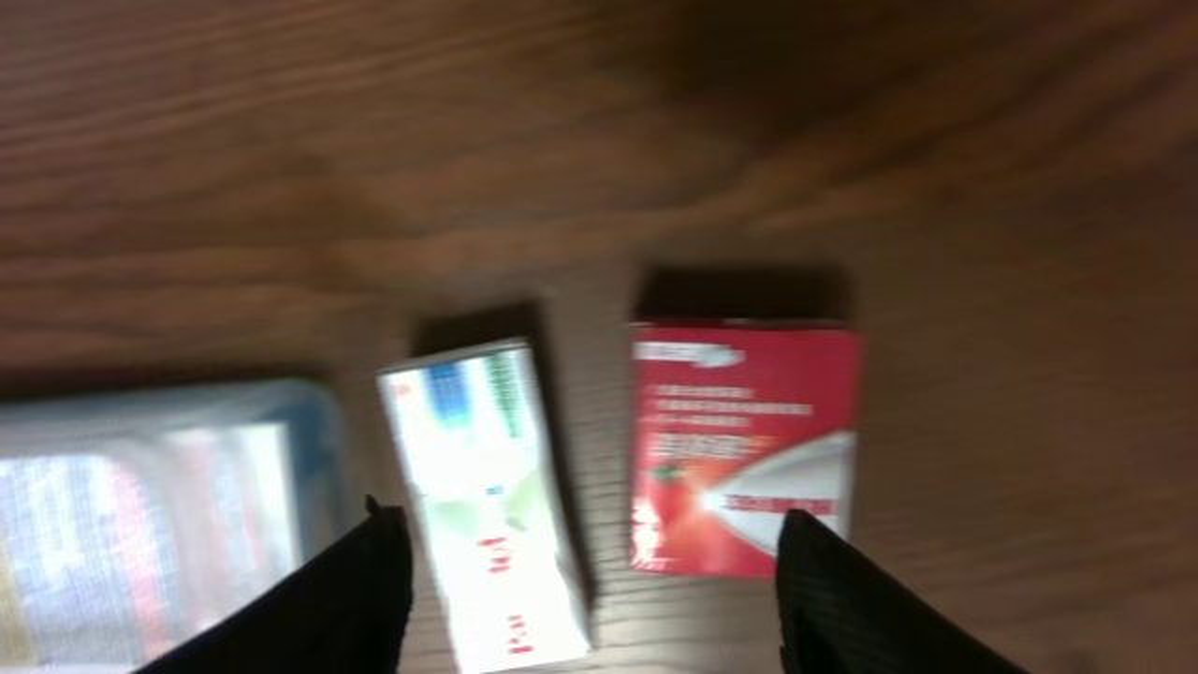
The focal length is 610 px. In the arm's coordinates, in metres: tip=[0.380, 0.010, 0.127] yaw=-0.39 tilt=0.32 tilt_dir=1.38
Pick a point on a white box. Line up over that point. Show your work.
White box: at (483, 497)
Spot straight below the gripper: (619, 384)
Gap right in the image ≈ -0.048 m
Gap up in the image ≈ -0.037 m
Image right, in the arm's axes = (cos(yaw), sin(yaw)) = (cos(-0.39), sin(-0.39)) = (0.925, -0.380)
Image up, in the arm's axes = (-sin(yaw), cos(yaw)) = (0.380, 0.925)
Move = gap right * image right + gap up * image up = -0.048 * (0.925, -0.380) + (-0.037) * (0.380, 0.925) = (-0.058, -0.016) m
Target = tip + move = (0.380, 0.010) + (-0.058, -0.016) = (0.322, -0.006) m
Distance to move = sqrt((-0.058)^2 + (-0.016)^2) = 0.060 m
Lined up to begin with (within 0.02 m)? 0.060 >= 0.02, so no
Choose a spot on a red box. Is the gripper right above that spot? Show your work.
Red box: at (744, 444)
Spot straight below the gripper: (619, 384)
Gap right in the image ≈ 0.042 m
Gap up in the image ≈ -0.013 m
Image right, in the arm's axes = (cos(yaw), sin(yaw)) = (cos(-0.39), sin(-0.39)) = (0.925, -0.380)
Image up, in the arm's axes = (-sin(yaw), cos(yaw)) = (0.380, 0.925)
Move = gap right * image right + gap up * image up = 0.042 * (0.925, -0.380) + (-0.013) * (0.380, 0.925) = (0.034, -0.028) m
Target = tip + move = (0.380, 0.010) + (0.034, -0.028) = (0.414, -0.018) m
Distance to move = sqrt(0.034^2 + (-0.028)^2) = 0.044 m
Lined up (within 0.02 m)? 0.044 >= 0.02, so no
